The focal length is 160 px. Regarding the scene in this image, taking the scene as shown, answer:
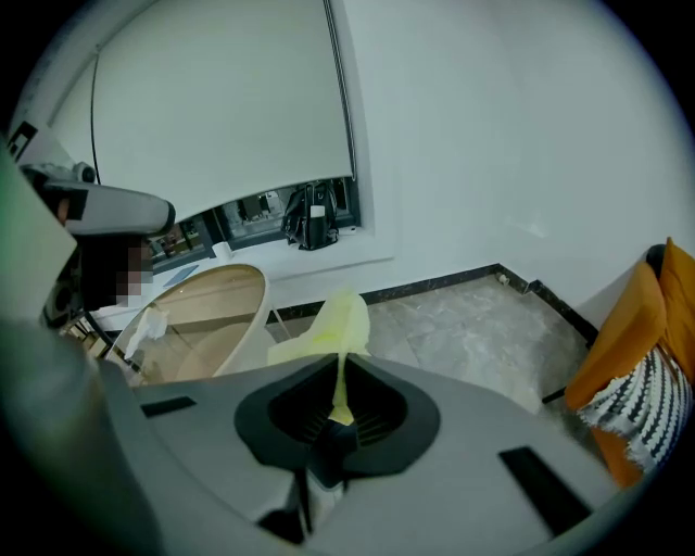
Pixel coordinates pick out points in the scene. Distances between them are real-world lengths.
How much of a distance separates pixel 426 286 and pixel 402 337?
0.378 metres

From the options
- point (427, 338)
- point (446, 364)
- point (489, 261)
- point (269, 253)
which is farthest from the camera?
point (489, 261)

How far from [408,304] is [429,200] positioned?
1.835 ft

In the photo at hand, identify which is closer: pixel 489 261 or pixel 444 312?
pixel 444 312

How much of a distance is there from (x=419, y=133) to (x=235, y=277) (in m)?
0.922

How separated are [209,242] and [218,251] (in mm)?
176

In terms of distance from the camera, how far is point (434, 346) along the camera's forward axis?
2.114 ft

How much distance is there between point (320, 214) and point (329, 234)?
0.374 ft

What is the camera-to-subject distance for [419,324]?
2.518ft

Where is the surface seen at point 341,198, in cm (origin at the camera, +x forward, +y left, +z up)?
(91.8, 2.1, 45.4)

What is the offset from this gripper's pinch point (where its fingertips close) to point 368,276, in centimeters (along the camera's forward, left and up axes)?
(72.4, -12.7, 4.6)

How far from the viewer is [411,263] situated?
83.0 centimetres

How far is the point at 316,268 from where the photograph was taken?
752 mm

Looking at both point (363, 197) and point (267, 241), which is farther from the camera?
point (267, 241)

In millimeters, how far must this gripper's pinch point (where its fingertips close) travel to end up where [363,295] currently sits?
795

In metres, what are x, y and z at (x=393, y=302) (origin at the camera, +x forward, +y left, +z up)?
(0.927, -0.282, -0.160)

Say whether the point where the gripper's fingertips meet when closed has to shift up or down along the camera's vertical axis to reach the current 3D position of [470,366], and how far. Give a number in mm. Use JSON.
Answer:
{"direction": "down", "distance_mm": 324}

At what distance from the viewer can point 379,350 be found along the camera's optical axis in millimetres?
683

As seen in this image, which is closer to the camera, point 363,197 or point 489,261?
point 363,197

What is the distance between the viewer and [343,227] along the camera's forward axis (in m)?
0.918

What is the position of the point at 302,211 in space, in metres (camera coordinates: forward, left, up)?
(0.701, 0.192, 0.288)

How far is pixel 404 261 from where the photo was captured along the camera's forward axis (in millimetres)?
817

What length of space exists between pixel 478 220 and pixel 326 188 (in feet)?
2.765

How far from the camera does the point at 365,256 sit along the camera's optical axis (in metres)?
0.762

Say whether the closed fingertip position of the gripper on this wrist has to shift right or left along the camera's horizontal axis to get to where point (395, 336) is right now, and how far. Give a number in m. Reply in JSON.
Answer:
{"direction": "right", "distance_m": 0.247}

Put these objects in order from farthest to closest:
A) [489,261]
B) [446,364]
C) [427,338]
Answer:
[489,261], [427,338], [446,364]

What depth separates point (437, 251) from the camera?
32.20 inches
